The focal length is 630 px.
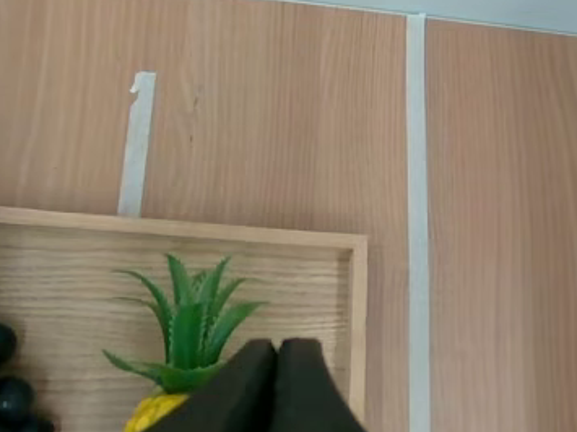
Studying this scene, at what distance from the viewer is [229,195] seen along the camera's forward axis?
365mm

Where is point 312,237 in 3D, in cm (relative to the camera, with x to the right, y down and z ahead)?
(1.3, 1.1, 33.8)

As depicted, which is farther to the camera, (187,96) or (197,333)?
(187,96)

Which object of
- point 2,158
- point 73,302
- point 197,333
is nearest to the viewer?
point 197,333

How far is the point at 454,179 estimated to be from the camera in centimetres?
37.7

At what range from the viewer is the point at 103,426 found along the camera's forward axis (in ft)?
1.065

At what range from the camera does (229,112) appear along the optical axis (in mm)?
376

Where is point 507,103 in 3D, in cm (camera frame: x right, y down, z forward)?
(14.1, -7.3, 39.2)

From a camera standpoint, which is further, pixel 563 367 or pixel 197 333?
pixel 563 367

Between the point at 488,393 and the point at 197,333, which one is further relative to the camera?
the point at 488,393

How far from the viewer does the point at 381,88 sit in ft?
1.271

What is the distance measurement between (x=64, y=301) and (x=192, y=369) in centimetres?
9.5

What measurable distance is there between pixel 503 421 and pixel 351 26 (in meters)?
0.254

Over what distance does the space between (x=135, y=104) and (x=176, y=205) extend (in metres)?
0.065

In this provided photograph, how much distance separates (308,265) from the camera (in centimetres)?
35.0

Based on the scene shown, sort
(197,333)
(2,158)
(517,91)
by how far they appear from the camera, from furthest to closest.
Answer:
1. (517,91)
2. (2,158)
3. (197,333)

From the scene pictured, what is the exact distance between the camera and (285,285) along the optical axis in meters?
0.347

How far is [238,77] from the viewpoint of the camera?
0.382 meters

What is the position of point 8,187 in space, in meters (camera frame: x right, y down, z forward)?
(-0.151, -0.016, 0.357)

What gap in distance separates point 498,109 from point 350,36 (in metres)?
0.105

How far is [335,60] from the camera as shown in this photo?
1.278ft

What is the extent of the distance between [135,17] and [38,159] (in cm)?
10.3

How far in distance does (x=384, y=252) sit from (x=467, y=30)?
161 mm
